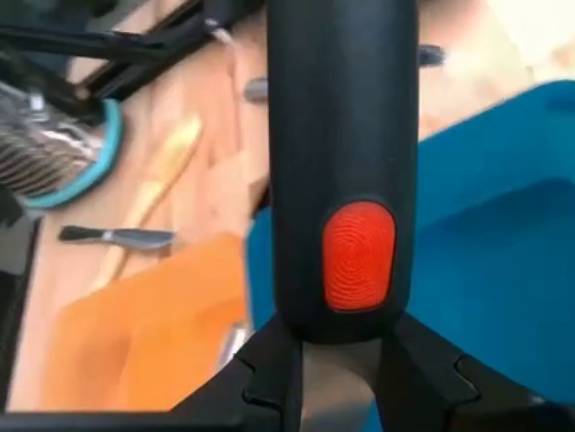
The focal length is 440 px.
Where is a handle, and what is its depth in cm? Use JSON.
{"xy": [341, 58], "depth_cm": 6.9}
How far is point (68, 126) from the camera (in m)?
0.469
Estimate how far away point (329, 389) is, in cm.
9.4
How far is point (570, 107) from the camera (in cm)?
19.4
